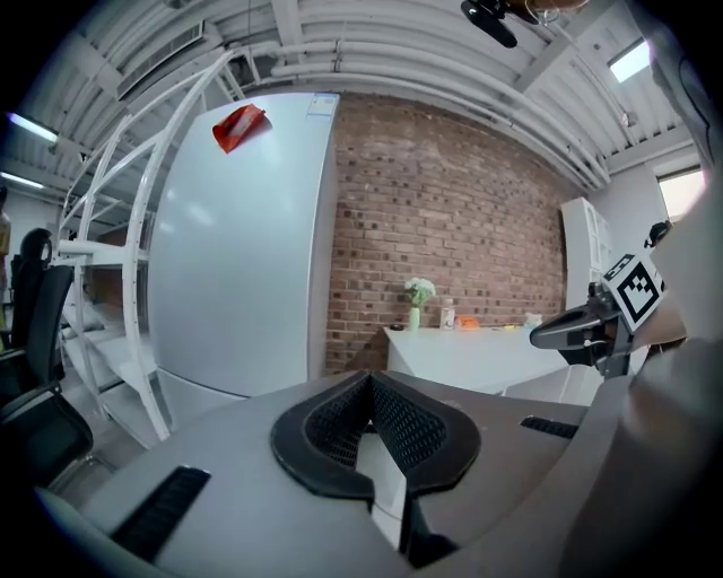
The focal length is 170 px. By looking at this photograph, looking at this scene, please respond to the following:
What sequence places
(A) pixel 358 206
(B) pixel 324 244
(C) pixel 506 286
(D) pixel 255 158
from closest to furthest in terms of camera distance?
(D) pixel 255 158, (B) pixel 324 244, (A) pixel 358 206, (C) pixel 506 286

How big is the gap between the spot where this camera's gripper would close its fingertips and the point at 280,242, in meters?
0.319

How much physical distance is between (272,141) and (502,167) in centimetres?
164.7

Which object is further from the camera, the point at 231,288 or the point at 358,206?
the point at 358,206

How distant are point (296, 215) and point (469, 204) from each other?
45.24 inches

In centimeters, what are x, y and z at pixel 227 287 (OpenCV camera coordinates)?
(-30.0, 0.1, 31.4)

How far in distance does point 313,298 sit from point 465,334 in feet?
2.727

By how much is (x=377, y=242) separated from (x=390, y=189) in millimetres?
348

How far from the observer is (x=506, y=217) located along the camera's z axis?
1.017 metres

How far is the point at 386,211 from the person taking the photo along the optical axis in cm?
95.1

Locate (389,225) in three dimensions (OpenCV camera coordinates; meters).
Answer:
(0.136, -0.358, 0.954)

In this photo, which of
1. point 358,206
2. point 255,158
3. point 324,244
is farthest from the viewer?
point 358,206

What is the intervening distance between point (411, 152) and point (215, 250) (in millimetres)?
1225

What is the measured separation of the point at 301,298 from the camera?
334 mm

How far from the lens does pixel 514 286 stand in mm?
1031

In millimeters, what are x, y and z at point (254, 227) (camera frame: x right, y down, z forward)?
(-237, -127, 318)

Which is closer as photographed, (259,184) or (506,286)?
(259,184)

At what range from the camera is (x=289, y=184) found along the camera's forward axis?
32.4 centimetres

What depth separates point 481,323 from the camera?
1.014 metres

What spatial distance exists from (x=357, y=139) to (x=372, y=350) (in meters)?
1.354

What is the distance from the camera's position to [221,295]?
1.024 feet

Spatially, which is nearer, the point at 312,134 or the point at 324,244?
the point at 312,134

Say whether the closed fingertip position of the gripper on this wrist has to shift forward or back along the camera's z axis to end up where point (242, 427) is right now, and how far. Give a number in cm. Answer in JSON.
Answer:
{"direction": "back", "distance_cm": 6.5}

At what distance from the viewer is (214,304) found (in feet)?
1.017

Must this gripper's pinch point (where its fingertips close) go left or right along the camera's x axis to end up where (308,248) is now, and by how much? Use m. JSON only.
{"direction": "left", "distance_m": 0.123}

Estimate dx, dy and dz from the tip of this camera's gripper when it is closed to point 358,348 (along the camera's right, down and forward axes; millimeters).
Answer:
(-48, 303, 844)

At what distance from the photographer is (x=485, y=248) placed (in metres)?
1.006
